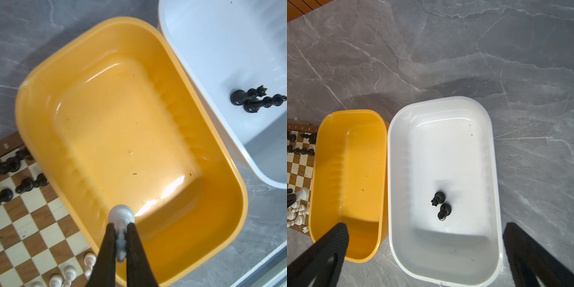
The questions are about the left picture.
Q: what depth is the board at x=1, y=231 at
a. 42.6 centimeters b. 18.6 centimeters c. 28.2 centimeters
A: b
Q: Give me the range from the camera to pixel x=89, y=75.
a. 13.6 centimeters b. 20.0 centimeters
A: b
Q: So how far away from us is pixel x=137, y=213 in this picture?
a. 38.0 centimeters b. 22.8 centimeters
A: b
Q: whats closer to the camera pixel x=238, y=45 or pixel x=71, y=91
a. pixel x=71, y=91 b. pixel x=238, y=45
A: a
Q: Find the real distance, not the image one, between pixel x=24, y=65 and the board at x=1, y=231.
a. 20.5 centimeters b. 4.3 centimeters c. 7.2 centimeters d. 12.1 centimeters
A: a
Q: What depth would a depth sensor at the camera report for pixel x=58, y=200?
a. 19.6 centimeters b. 33.0 centimeters
A: a
